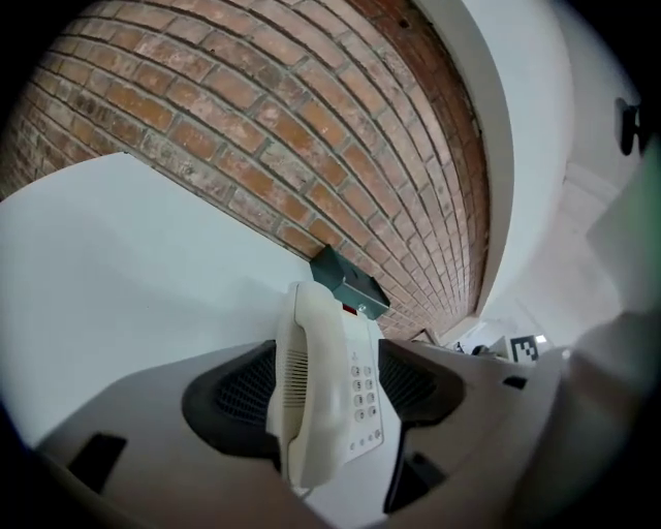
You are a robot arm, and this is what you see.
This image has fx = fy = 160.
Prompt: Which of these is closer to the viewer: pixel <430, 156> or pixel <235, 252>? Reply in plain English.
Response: That's pixel <235, 252>.

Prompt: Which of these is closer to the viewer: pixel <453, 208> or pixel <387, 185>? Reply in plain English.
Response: That's pixel <387, 185>.

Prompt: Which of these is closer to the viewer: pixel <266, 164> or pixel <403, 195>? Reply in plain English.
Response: That's pixel <266, 164>.

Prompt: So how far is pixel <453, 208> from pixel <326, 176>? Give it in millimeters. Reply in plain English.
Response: I get 498 mm.

